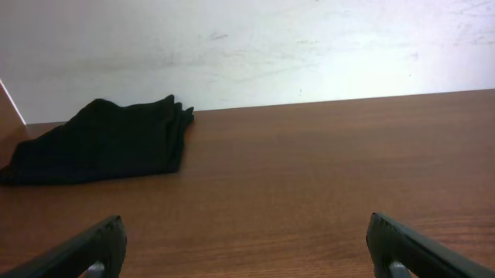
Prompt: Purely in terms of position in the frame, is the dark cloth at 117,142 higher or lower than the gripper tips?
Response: Higher.

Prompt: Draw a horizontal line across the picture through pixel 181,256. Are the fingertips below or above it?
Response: Above.

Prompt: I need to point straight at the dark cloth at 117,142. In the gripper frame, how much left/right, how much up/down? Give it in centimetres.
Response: 24.6 centimetres left and 14.0 centimetres down.

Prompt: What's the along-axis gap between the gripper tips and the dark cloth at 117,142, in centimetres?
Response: 34.9 centimetres forward.

